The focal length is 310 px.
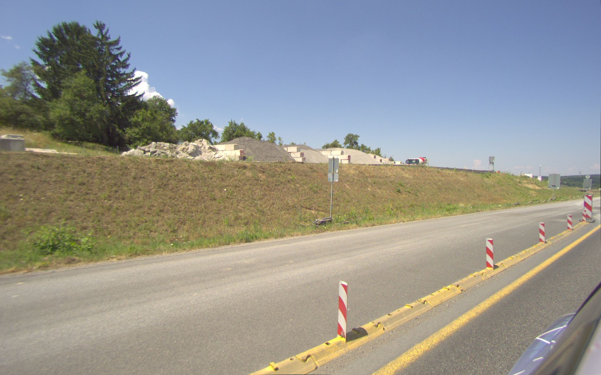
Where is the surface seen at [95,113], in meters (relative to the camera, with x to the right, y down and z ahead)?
(-29.89, -10.08, 46.07)

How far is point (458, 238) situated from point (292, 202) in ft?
25.2

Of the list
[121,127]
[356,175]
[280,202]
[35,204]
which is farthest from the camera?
[121,127]

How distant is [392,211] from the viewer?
1716 centimetres

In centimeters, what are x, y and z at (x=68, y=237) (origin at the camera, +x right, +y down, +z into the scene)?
(-604, 138, 822)

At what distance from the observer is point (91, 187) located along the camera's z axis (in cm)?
1058

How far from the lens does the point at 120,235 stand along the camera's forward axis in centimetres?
906

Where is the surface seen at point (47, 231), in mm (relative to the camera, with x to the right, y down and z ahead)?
(-5987, 1107, 7477)

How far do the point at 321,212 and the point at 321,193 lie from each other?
2.08 meters

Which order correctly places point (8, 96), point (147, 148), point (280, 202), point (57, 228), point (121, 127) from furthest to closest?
point (121, 127) → point (8, 96) → point (147, 148) → point (280, 202) → point (57, 228)

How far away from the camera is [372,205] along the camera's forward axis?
17959mm

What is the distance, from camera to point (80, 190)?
10.2 metres

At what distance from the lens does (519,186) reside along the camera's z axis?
43.8m

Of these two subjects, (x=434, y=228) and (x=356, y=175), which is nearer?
(x=434, y=228)

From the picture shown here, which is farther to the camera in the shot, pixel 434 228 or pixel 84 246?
pixel 434 228

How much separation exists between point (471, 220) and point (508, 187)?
107ft

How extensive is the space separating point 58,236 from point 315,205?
10248 millimetres

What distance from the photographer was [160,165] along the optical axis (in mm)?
13039

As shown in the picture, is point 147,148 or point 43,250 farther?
point 147,148

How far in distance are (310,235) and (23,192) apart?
28.5 feet

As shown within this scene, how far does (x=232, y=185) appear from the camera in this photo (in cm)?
1403

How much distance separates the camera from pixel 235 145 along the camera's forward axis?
33627mm

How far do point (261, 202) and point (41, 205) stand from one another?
7.50 meters
